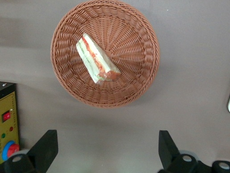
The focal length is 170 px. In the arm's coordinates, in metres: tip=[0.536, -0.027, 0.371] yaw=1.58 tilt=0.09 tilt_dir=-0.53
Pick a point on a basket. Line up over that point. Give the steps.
Basket: pixel (134, 30)
Spot straight below the gripper: (123, 65)
Offset right in the image ≈ 0.032 m
Offset up in the image ≈ 0.099 m
Image right, in the arm's axes = (cos(yaw), sin(yaw)) = (cos(1.58), sin(1.58)) = (-0.009, 1.000)
Image up, in the arm's axes = (-sin(yaw), cos(yaw)) = (-1.000, -0.009)
Move = offset right × image right + offset up × image up = 0.032 × (-0.009, 1.000) + 0.099 × (-1.000, -0.009) = (-0.099, 0.031) m
Goal = tip + move = (0.536, -0.027) + (-0.099, 0.031) = (0.437, 0.004) m
Length of the move = √((-0.099)² + 0.031²) = 0.104 m
Already lined up (within 0.02 m)? 0.104 ≥ 0.02, so no
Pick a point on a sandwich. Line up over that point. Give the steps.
Sandwich: pixel (97, 59)
Spot straight below the gripper: (123, 65)
Offset right in the image ≈ -0.060 m
Offset up in the image ≈ 0.030 m
Image right, in the arm's axes = (cos(yaw), sin(yaw)) = (cos(1.58), sin(1.58)) = (-0.009, 1.000)
Image up, in the arm's axes = (-sin(yaw), cos(yaw)) = (-1.000, -0.009)
Move = offset right × image right + offset up × image up = -0.060 × (-0.009, 1.000) + 0.030 × (-1.000, -0.009) = (-0.029, -0.060) m
Goal = tip + move = (0.536, -0.027) + (-0.029, -0.060) = (0.507, -0.087) m
Length of the move = √((-0.029)² + (-0.060)²) = 0.067 m
Already lined up (within 0.02 m)? 0.067 ≥ 0.02, so no
